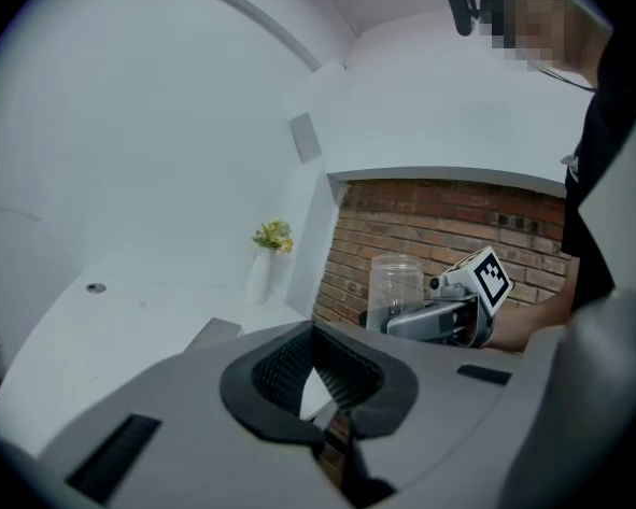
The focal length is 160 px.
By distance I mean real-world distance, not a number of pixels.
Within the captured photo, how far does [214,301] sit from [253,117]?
0.785 meters

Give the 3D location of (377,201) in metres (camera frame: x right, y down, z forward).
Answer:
(0.281, -0.248, 0.722)

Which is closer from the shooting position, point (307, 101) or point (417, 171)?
point (417, 171)

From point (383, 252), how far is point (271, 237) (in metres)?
0.469

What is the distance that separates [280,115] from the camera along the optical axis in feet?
2.069

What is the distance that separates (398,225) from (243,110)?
835 millimetres

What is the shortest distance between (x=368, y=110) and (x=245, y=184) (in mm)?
697

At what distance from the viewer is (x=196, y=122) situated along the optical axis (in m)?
0.404

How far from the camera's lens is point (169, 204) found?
43.4 centimetres

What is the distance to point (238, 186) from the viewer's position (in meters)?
0.602

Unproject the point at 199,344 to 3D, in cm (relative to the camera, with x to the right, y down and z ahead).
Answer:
(-25.9, 20.4, 28.6)

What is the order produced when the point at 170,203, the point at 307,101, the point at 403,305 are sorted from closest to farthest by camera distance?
the point at 403,305 < the point at 170,203 < the point at 307,101

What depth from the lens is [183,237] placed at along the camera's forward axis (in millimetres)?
495

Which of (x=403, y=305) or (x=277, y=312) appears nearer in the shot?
(x=403, y=305)

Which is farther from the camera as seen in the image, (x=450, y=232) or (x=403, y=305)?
(x=450, y=232)

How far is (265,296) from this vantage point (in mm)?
661

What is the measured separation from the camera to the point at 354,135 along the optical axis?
65.4cm

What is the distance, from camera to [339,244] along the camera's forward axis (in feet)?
2.707

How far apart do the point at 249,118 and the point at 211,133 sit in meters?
0.186

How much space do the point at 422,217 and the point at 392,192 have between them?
7.30 inches

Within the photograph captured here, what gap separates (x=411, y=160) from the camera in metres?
0.490

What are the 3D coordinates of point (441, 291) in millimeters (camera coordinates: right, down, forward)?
(169, 51, 191)

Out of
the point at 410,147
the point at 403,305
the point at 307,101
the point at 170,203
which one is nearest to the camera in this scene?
the point at 403,305
